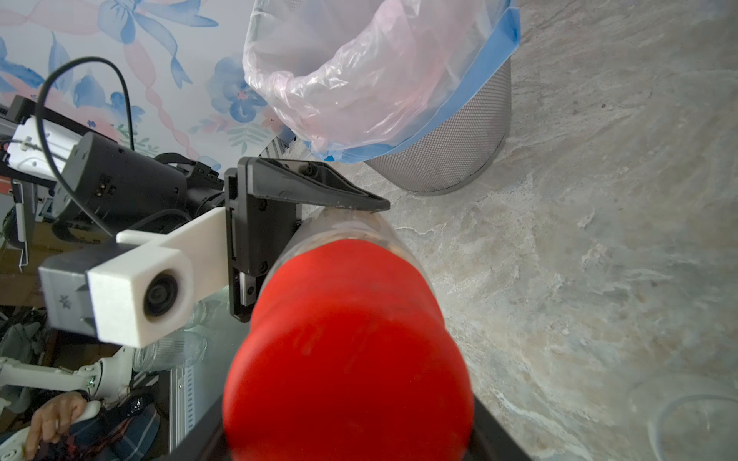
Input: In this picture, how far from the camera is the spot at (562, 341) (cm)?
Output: 28.7 cm
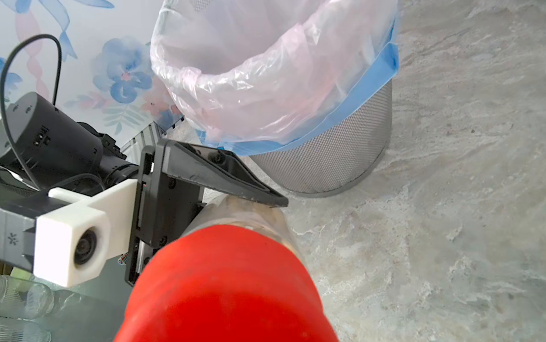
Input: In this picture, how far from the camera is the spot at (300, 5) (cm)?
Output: 44.3 cm
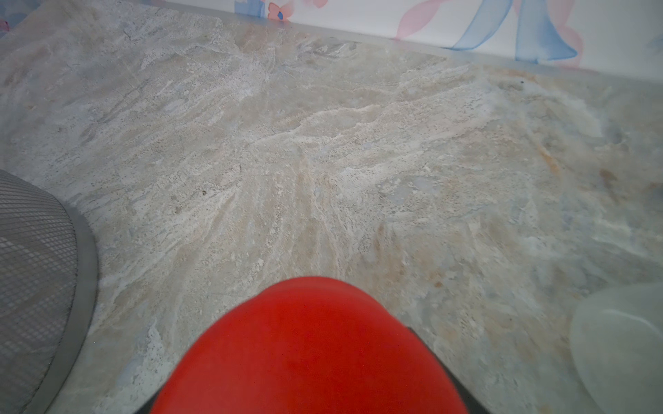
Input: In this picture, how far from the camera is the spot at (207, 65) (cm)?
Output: 28.4 cm
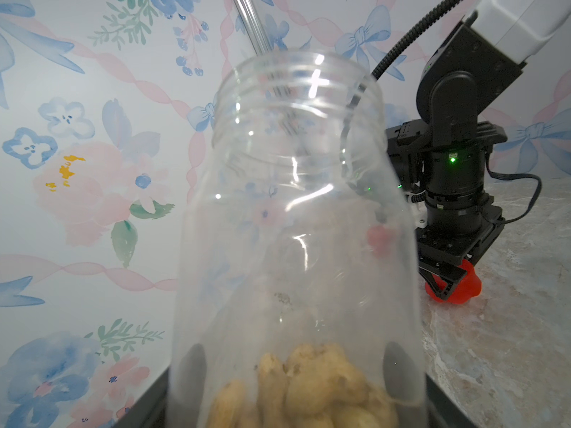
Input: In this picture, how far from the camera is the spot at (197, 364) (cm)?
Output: 8.9 cm
